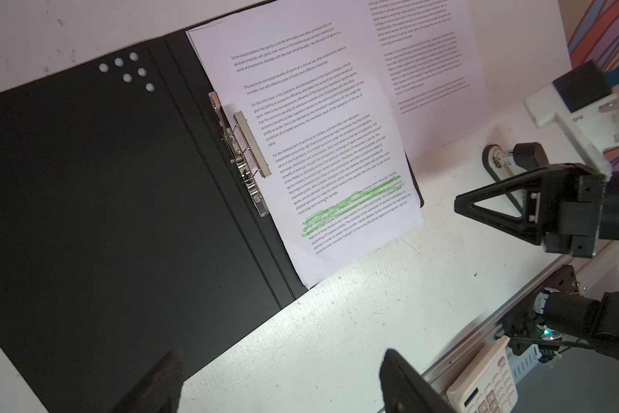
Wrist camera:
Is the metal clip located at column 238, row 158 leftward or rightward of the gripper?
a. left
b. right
a
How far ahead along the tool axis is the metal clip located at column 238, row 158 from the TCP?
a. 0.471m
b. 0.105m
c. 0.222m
c
